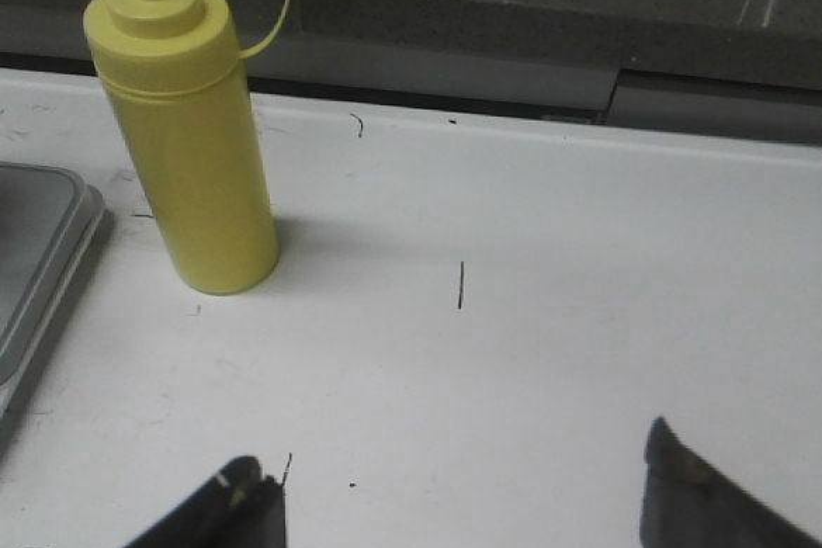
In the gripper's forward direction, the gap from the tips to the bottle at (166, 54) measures twenty centimetres.
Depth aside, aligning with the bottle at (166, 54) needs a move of twelve centimetres left and seven centimetres up.
